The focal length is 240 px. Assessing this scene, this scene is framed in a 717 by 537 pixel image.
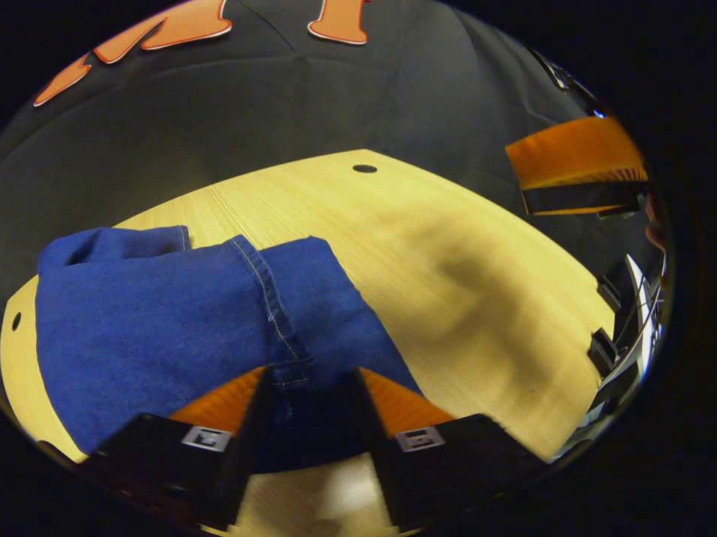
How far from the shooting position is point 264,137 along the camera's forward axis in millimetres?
392

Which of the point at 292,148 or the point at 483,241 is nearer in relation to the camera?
the point at 483,241

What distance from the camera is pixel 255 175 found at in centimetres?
42.0

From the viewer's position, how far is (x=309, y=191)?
1.218ft

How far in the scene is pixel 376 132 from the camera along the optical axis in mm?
551

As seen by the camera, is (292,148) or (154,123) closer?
(154,123)

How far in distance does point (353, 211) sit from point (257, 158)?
0.280m

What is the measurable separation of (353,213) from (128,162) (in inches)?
16.42

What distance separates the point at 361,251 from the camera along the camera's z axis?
26.8cm

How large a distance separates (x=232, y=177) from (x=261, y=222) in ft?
0.756

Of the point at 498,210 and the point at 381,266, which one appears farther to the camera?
the point at 498,210

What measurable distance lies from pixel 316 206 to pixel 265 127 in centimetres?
25.0

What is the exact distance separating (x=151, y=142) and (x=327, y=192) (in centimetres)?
34.0

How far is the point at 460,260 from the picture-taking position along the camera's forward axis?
0.904 feet

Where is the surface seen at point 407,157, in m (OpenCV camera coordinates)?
(0.160, -0.368, 0.632)

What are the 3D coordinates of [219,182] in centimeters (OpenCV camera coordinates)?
(-27.2, -20.5, 39.7)

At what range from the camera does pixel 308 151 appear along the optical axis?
0.484 m

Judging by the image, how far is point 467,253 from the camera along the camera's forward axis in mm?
288

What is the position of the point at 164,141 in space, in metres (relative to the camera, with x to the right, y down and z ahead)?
(-0.320, -0.264, 0.255)

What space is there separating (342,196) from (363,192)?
0.132 feet

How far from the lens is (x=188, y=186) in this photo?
362mm
